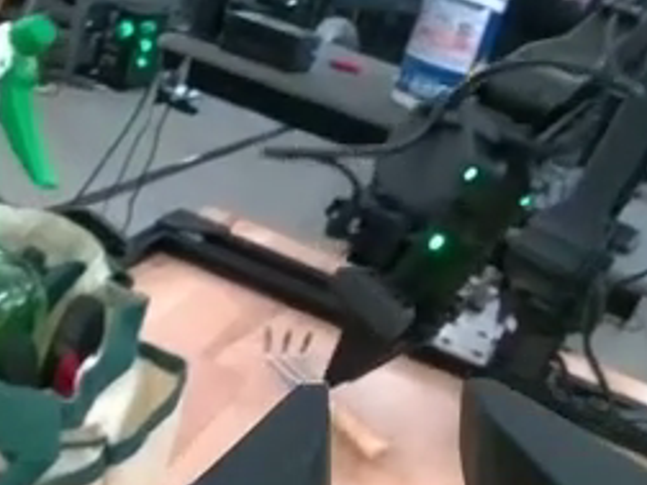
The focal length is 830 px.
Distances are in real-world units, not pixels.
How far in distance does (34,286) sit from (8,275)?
15 mm

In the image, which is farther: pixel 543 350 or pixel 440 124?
pixel 543 350

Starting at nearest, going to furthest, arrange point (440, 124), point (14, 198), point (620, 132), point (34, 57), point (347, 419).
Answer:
point (34, 57), point (440, 124), point (347, 419), point (620, 132), point (14, 198)

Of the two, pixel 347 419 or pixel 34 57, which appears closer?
pixel 34 57

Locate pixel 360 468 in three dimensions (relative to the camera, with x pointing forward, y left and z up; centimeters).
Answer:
(57.9, -2.6, -15.8)

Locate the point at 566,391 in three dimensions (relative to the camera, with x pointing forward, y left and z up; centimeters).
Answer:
(76.2, -22.2, -13.7)

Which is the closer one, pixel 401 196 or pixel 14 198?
pixel 401 196

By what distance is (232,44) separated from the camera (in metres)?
1.168

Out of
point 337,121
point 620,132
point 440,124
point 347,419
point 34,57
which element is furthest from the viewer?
point 337,121

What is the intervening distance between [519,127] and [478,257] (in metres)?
0.094

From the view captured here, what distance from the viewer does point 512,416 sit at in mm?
92

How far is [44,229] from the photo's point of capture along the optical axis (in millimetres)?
443

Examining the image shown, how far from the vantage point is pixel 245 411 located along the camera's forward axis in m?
0.596

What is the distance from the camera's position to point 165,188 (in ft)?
11.349

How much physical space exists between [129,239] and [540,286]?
1.224 ft

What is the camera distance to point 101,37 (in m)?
5.060

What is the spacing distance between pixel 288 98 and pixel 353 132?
3.93 inches

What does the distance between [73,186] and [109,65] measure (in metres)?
2.015

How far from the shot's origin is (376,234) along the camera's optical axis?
0.569 m

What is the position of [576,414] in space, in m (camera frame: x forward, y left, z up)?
(0.737, -0.224, -0.153)

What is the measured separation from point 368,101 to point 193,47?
254 millimetres

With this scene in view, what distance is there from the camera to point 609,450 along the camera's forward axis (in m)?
0.082

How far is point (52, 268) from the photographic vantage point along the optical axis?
0.423 metres
